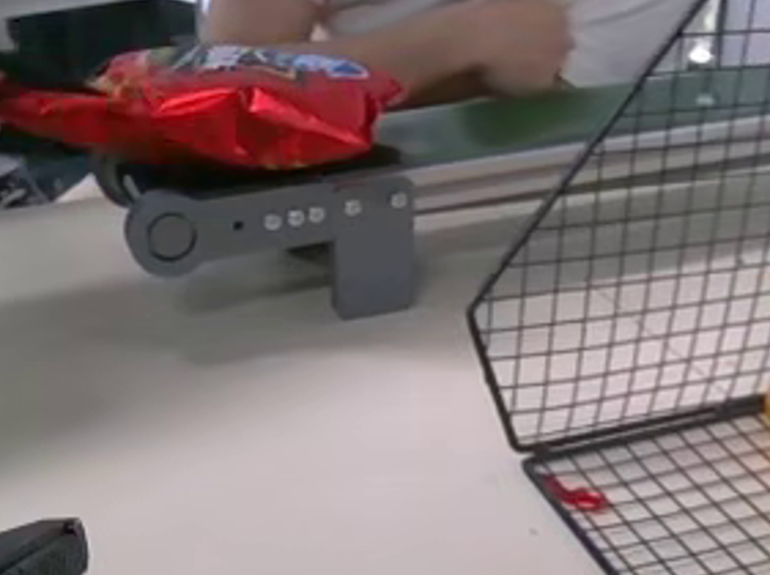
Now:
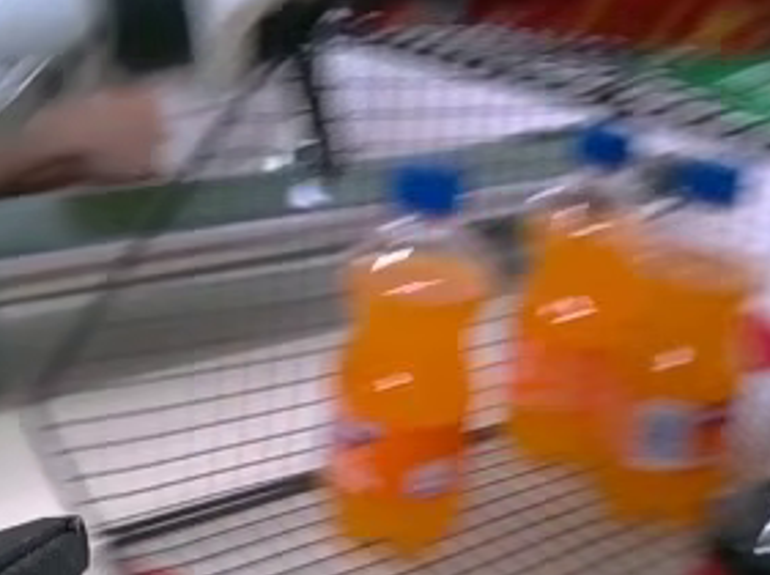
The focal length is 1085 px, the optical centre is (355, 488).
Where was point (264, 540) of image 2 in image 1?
[706, 465]
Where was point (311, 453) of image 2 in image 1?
[759, 374]
